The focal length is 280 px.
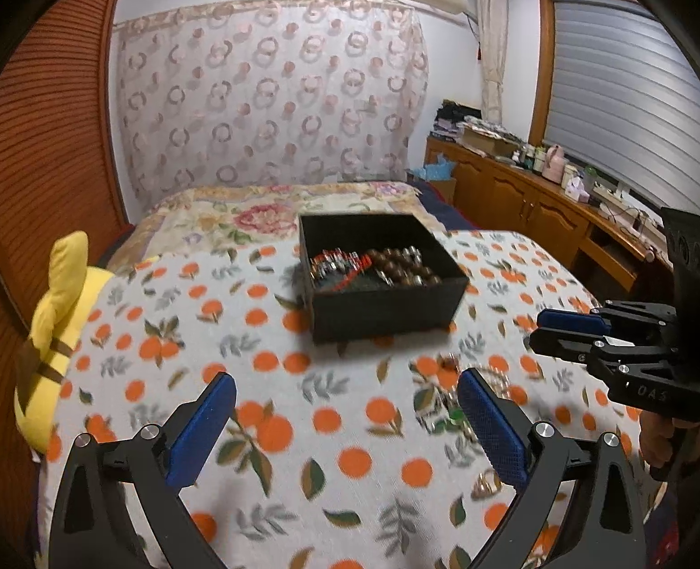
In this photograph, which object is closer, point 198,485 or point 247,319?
point 198,485

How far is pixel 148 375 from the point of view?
172 mm

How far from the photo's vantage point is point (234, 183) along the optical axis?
1831 millimetres

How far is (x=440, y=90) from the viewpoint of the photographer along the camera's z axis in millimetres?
1781

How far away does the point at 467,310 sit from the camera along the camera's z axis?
0.27 m

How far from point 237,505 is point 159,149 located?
217.0 cm

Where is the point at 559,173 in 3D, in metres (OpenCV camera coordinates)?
(1.274, -0.693, 1.228)

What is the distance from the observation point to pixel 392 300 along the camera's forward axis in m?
0.20

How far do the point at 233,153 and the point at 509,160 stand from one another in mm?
1869

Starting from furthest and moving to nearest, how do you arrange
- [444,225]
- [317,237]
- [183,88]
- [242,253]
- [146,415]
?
[183,88] → [444,225] → [242,253] → [317,237] → [146,415]

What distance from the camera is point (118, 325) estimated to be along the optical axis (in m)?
0.21

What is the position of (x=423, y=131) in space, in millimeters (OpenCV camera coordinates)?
(608, -1284, 1999)

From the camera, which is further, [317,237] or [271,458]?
[317,237]

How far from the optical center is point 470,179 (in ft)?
5.51

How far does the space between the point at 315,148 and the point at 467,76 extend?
1.48 m

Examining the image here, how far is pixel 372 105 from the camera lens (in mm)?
1753

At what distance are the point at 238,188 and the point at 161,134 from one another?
0.98 metres
